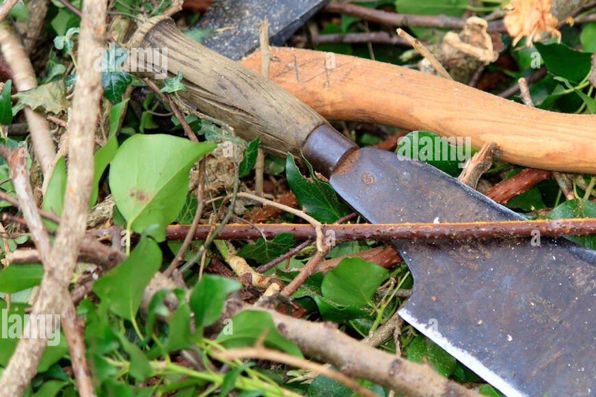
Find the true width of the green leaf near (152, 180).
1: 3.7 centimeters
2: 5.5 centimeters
2
